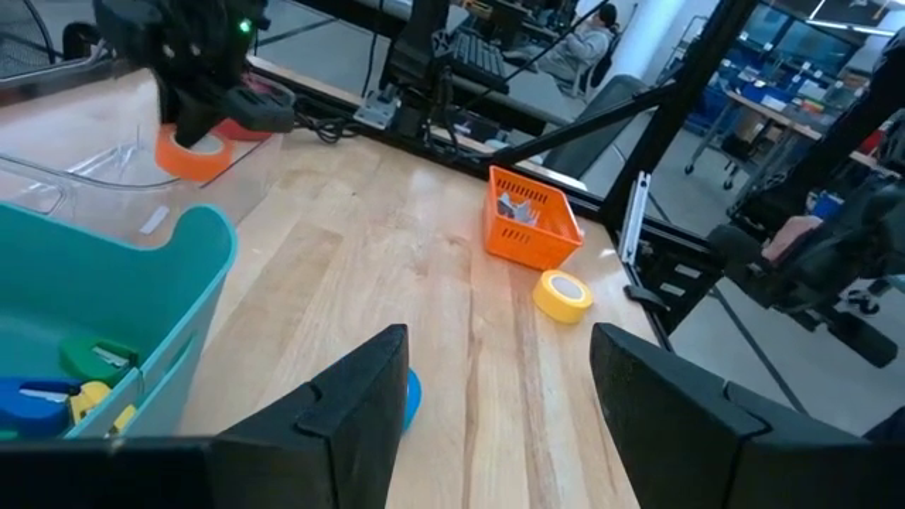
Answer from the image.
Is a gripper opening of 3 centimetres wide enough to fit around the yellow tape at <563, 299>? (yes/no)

no

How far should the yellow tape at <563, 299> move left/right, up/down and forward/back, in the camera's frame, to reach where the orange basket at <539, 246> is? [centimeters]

1.5 centimetres to the left, 5.5 centimetres up and 5.4 centimetres forward

